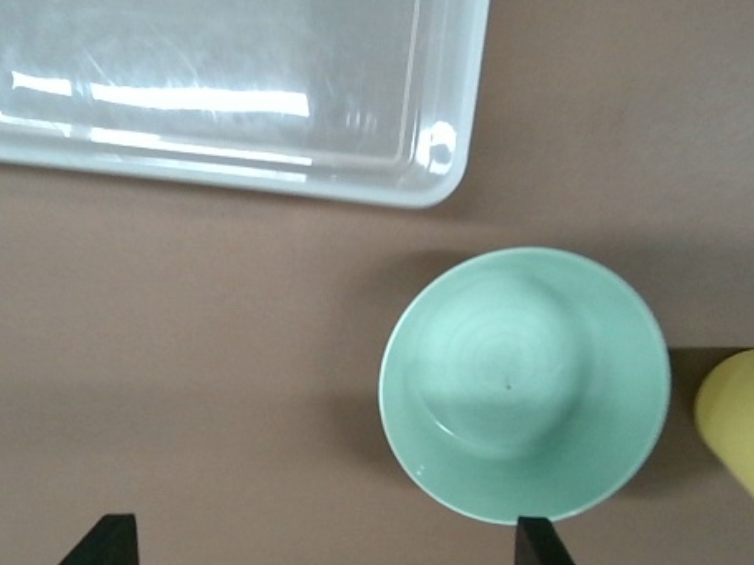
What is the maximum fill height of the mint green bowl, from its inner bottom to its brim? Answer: 4.2 cm.
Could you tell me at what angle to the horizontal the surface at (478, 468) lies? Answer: 72 deg.
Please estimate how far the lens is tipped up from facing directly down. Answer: 8 deg.
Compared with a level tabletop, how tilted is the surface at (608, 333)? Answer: 70 deg.
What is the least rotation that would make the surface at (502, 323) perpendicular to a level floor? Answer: 89 deg.
